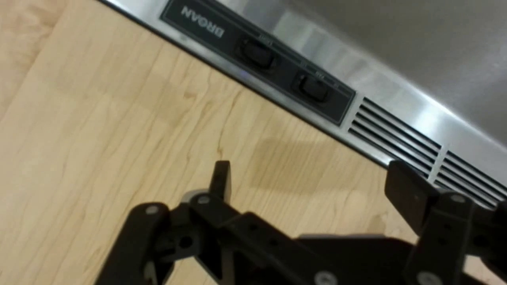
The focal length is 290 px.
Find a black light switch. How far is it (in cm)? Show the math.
Position in the image: (314, 88)
Edge pixels: (300, 82), (327, 95)
Apparent size = sqrt((327 - 300)**2 + (95 - 82)**2) = 30 px
Physical size ~ 2.1 cm
Distance = focal length * physical size / apparent size = 290 * 2.1 / 30 = 20.3 cm
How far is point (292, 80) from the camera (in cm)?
20.6
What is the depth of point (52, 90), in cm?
17.5
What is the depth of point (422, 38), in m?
0.19
